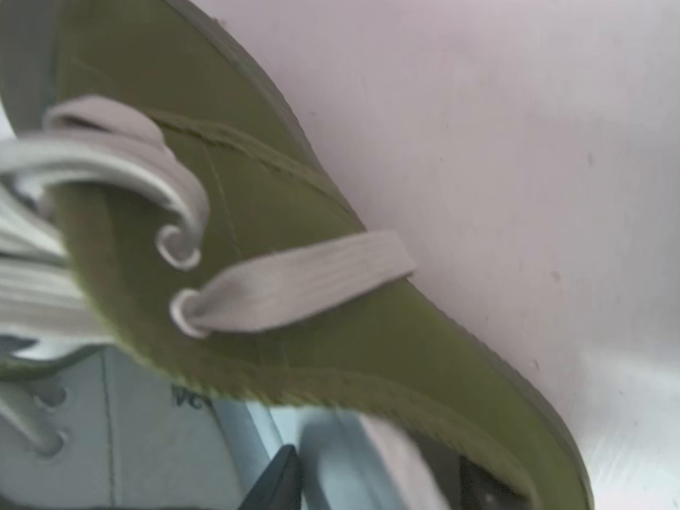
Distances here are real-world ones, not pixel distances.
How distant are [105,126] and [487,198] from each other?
12.1cm

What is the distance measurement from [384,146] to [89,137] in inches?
4.14

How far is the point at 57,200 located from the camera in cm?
6.6

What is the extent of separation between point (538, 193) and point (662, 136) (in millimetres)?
39

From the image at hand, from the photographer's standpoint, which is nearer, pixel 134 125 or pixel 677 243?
pixel 134 125

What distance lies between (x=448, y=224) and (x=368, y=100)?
0.188ft

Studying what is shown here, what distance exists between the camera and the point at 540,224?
0.131 m

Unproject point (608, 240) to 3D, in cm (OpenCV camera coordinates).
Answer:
(9.2, -0.5, 12.4)

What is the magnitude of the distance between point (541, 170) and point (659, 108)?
0.123 ft

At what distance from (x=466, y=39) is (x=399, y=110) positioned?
0.033 metres

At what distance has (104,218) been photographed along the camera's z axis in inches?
2.64

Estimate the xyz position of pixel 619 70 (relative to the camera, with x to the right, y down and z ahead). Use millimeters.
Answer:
(92, -57, 117)

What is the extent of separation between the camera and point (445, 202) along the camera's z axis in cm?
14.2

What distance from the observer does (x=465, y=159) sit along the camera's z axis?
13.8cm

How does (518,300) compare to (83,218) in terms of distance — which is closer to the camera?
(83,218)

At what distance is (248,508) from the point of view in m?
0.072

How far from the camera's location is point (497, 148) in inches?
5.24

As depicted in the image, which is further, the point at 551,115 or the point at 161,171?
the point at 551,115

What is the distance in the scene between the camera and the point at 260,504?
0.238 ft

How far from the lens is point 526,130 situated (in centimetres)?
12.9

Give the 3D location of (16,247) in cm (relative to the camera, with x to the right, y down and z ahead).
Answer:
(-6.0, -0.1, 6.9)
